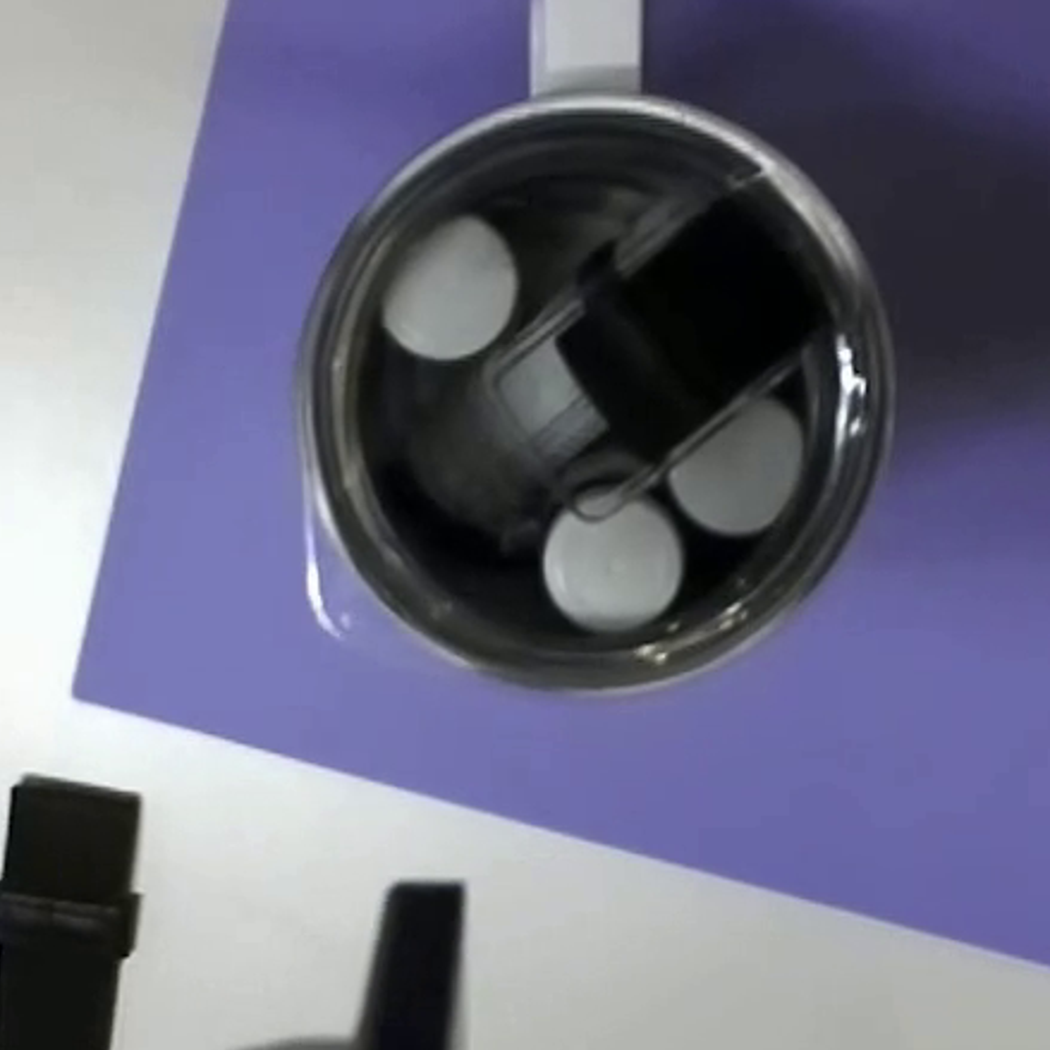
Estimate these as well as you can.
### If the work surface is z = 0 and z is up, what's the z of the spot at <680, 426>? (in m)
approximately 0.118 m

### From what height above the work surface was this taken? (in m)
approximately 0.359 m

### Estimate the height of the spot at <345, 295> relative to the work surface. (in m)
approximately 0.103 m

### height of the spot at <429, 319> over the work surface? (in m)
approximately 0.100 m

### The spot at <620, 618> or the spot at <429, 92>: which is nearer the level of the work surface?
the spot at <429, 92>

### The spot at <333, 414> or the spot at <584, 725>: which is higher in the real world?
the spot at <333, 414>

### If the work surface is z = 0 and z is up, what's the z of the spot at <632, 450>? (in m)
approximately 0.118 m

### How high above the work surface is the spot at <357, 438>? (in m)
approximately 0.104 m

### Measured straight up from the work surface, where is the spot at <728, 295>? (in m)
approximately 0.113 m

